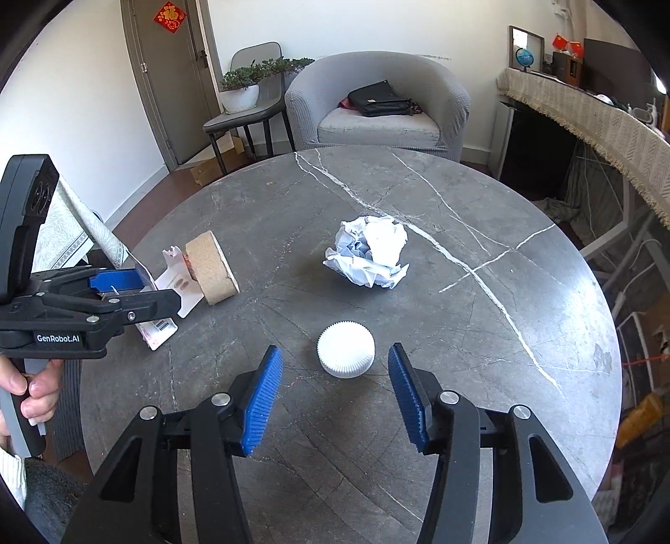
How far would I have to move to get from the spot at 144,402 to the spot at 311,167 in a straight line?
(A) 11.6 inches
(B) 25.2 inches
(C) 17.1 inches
A
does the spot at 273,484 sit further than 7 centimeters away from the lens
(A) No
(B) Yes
B
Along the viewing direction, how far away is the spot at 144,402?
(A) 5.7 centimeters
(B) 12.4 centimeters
B
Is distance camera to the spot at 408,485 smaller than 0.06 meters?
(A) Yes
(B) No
B
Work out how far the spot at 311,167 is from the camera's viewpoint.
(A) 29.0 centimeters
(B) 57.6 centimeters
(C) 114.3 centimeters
A
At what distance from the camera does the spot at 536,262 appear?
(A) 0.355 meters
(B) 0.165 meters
B
